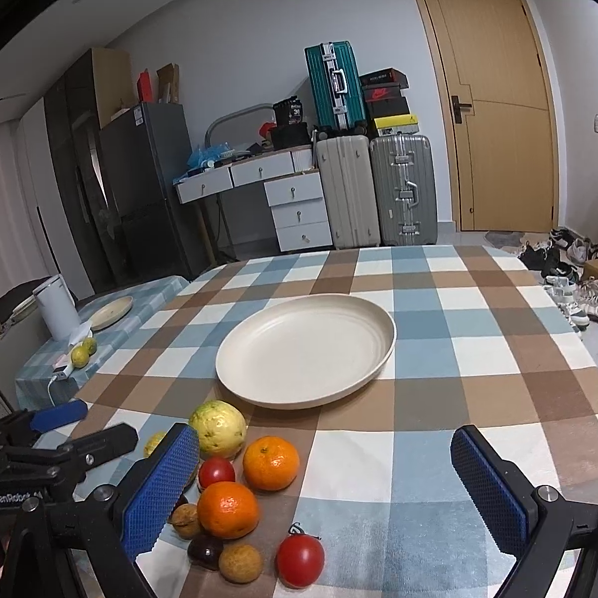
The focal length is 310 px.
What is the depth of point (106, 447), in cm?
13.3
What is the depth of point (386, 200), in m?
1.616
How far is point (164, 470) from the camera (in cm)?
8.3
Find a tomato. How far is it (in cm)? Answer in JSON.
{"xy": [300, 553], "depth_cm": 14.7}
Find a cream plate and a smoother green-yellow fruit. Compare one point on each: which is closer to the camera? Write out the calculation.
Cream plate: pixel (306, 351), depth ≈ 35.0 cm
Smoother green-yellow fruit: pixel (220, 425), depth ≈ 22.1 cm
Comparison: 22.1 < 35.0
Closer to the camera: smoother green-yellow fruit
